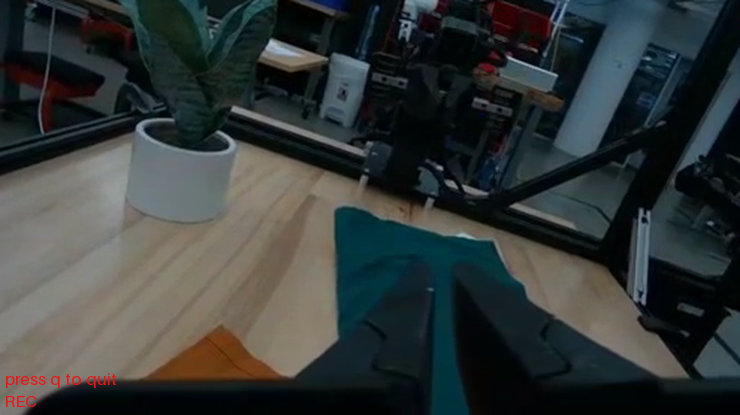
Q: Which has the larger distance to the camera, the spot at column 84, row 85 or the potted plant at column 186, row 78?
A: The spot at column 84, row 85.
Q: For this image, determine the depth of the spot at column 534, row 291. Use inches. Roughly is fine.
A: Approx. 23 inches.
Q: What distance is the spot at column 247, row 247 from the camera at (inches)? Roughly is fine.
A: Approx. 19 inches.
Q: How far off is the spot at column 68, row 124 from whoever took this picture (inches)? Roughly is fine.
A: Approx. 103 inches.
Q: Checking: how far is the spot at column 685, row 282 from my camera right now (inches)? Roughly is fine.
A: Approx. 31 inches.
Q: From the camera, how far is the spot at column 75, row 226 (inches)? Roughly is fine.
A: Approx. 17 inches.
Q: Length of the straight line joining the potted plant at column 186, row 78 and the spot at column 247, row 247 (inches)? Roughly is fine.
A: Approx. 7 inches.
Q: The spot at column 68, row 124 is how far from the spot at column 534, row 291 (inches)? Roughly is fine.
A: Approx. 109 inches.
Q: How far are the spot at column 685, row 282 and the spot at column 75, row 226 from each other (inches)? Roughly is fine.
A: Approx. 34 inches.
